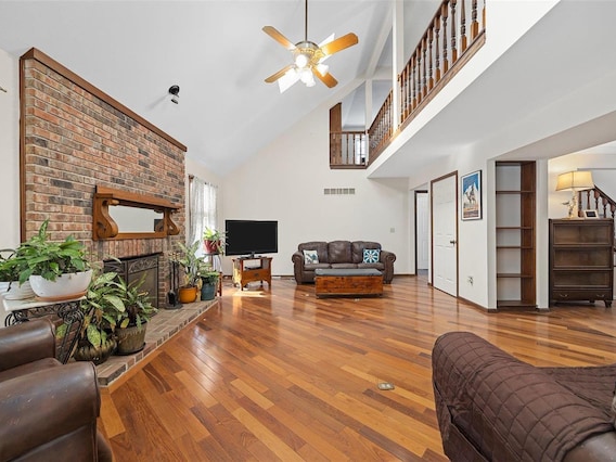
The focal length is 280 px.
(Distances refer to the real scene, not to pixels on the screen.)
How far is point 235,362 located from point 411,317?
2281 millimetres

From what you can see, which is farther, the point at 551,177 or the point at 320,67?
the point at 551,177

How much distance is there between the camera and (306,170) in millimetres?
6739

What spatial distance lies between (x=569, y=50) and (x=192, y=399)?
3.31m

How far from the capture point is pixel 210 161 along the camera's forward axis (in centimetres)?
545

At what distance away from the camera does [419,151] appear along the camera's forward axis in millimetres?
4283

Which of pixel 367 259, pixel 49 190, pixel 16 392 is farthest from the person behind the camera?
pixel 367 259

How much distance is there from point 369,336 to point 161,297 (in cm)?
279

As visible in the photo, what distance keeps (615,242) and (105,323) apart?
7.22 m

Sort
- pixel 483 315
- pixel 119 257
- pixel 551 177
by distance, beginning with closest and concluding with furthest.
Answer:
pixel 119 257
pixel 483 315
pixel 551 177

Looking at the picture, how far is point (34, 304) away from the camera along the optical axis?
5.25ft

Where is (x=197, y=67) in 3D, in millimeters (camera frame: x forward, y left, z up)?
(3145, 1239, 1840)

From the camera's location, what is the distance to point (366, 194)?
6723 millimetres

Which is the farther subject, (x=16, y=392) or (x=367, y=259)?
(x=367, y=259)

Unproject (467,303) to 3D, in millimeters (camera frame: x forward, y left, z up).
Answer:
(4117, -2381, -1072)

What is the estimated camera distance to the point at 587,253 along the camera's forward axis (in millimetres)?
4091

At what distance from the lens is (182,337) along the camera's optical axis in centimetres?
289

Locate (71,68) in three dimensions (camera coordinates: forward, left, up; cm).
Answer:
(231, 196, 134)

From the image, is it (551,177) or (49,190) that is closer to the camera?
(49,190)

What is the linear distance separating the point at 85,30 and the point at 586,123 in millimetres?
4134

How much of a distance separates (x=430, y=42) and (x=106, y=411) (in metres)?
4.27

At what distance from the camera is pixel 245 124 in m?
4.95

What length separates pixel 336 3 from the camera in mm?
3819
